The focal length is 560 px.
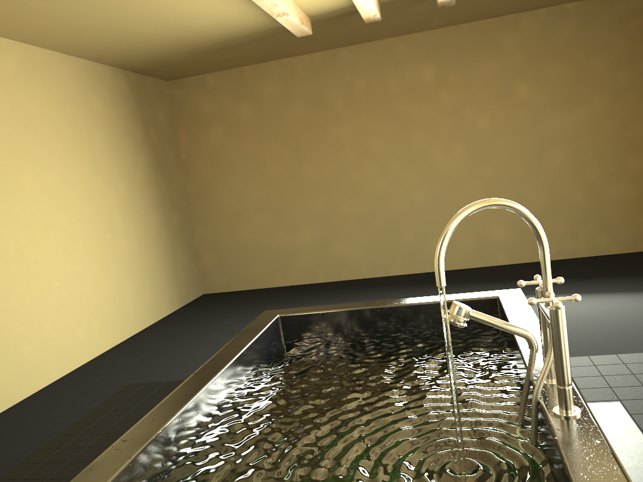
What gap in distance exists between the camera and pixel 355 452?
134 centimetres

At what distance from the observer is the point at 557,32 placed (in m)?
5.79

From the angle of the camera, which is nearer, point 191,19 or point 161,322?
point 191,19

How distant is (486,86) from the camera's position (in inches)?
236

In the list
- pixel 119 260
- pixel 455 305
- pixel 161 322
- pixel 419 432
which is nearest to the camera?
pixel 455 305

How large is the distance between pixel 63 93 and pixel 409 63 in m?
3.52

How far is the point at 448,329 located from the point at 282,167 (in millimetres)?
5582

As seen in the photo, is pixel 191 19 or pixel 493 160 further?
pixel 493 160

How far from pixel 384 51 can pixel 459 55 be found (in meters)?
0.81

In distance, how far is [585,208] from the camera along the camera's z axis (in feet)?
19.6

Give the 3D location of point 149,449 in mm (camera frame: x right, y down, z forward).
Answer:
(-401, 505, 1294)

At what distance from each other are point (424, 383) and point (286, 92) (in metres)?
5.26

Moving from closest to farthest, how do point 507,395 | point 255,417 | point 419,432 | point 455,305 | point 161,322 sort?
point 455,305, point 419,432, point 507,395, point 255,417, point 161,322

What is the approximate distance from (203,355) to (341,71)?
140 inches

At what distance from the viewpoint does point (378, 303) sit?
2277 mm

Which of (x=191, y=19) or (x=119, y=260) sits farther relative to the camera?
(x=119, y=260)

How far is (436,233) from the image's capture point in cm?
633

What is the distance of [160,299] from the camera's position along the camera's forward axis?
6.01 metres

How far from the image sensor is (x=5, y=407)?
3.85 metres

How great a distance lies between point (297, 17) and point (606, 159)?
3.63 metres

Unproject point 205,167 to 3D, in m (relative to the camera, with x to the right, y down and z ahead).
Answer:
(-1.42, -0.79, 6.81)

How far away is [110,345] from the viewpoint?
5.08m

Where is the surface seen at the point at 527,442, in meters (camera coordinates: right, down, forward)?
(0.47, 0.48, 1.27)
